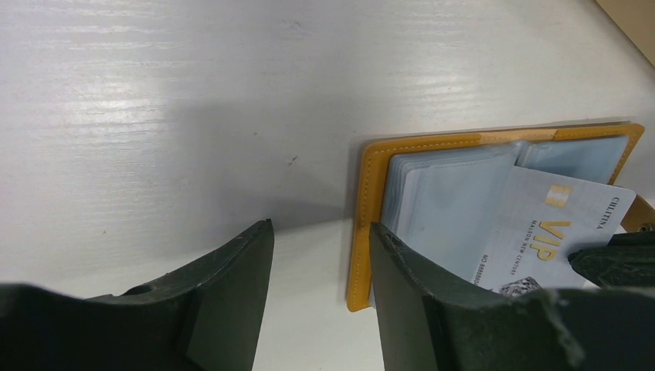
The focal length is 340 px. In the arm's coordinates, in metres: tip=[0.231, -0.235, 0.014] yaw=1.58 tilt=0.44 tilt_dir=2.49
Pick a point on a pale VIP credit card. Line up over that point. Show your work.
Pale VIP credit card: at (558, 218)
Where the gripper would land: (317, 216)
Error right in the picture ~ 0.118 m
Error up in the picture ~ -0.007 m
Picture right, in the arm's axes = (cos(yaw), sin(yaw)) = (cos(1.58), sin(1.58)) = (-0.009, 1.000)
Picture up, in the arm's axes = (-sin(yaw), cos(yaw)) = (-1.000, -0.009)
Move = error right * picture right + error up * picture up = 0.118 * (-0.009, 1.000) + (-0.007) * (-1.000, -0.009) = (0.006, 0.118) m
New position = tip + move = (0.231, -0.235) + (0.006, 0.118) = (0.237, -0.117) m
Distance to move = sqrt(0.006**2 + 0.118**2) = 0.118 m
Lined up before moving (within 0.02 m)? 0.118 >= 0.02, so no
